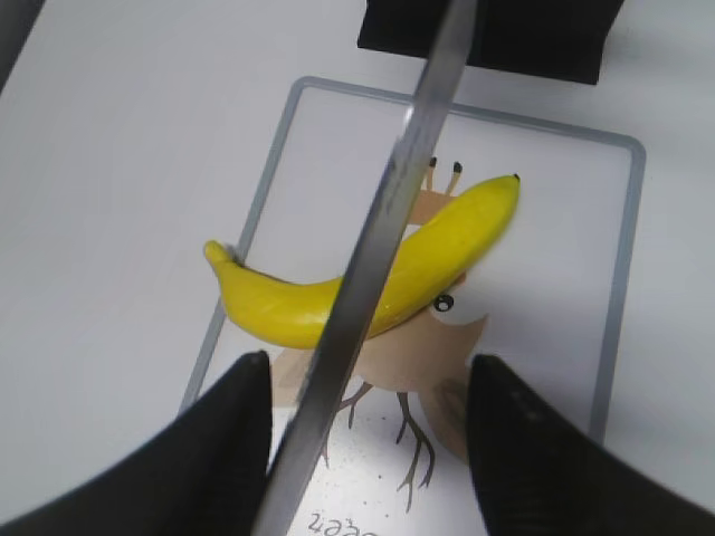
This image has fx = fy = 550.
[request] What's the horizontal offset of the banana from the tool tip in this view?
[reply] I'd say 1.7 inches left.
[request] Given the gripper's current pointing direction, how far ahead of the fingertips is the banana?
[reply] Still 6.0 inches.
